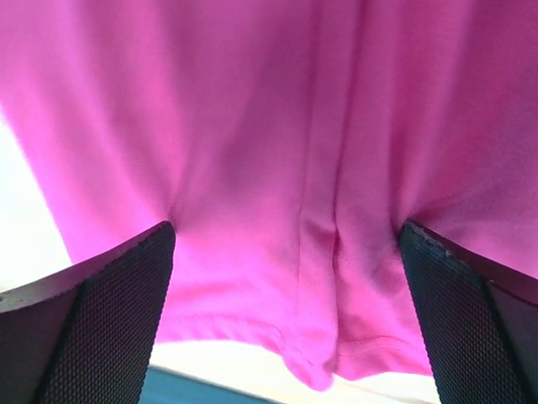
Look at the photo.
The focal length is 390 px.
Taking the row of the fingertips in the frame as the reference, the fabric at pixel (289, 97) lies above it.
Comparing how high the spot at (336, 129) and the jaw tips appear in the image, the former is higher.
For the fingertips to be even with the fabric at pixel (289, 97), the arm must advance 15 mm.
